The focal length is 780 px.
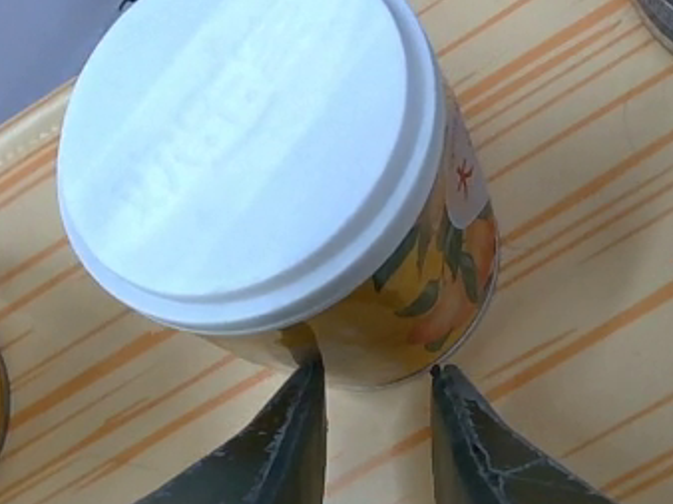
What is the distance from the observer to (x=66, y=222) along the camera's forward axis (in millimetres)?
128

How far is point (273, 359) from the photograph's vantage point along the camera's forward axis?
141 millimetres

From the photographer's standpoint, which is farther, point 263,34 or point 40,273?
point 40,273

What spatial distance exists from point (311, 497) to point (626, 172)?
0.349 feet

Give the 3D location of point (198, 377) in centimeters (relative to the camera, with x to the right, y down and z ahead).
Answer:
(-3.4, 3.1, 19.3)

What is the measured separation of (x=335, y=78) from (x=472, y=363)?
0.258ft

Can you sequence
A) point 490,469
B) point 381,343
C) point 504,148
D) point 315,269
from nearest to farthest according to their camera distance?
point 490,469, point 315,269, point 381,343, point 504,148

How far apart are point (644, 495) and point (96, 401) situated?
13.4 centimetres

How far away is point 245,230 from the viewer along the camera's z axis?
0.376ft

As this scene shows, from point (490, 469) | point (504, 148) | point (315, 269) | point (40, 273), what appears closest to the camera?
point (490, 469)

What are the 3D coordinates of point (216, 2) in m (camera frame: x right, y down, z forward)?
(-0.019, -0.040, 0.130)

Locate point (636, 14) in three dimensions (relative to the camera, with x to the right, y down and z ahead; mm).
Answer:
(72, -57, 185)

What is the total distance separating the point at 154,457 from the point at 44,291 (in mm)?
59

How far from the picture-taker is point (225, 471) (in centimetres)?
9.4

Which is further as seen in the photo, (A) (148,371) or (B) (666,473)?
(A) (148,371)

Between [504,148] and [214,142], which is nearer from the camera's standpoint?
[214,142]

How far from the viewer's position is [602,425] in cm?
15.5

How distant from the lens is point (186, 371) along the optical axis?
19.5 centimetres

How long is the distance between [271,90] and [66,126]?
0.119ft

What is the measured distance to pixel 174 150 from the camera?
12.3cm

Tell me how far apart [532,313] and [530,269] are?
0.010 m

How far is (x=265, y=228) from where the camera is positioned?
114 millimetres

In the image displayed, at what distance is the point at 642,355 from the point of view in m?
0.158
